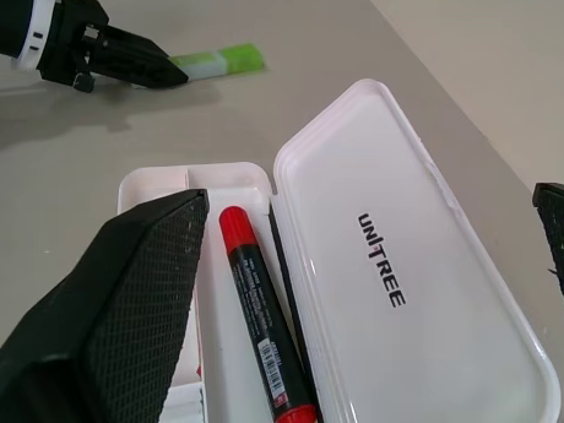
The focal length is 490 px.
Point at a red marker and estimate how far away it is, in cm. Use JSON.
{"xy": [293, 410], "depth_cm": 20.5}
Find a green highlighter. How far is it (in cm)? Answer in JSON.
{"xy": [238, 58], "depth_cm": 43.4}
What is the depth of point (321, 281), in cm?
25.0
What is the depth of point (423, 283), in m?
0.207
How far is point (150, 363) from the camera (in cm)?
7.0
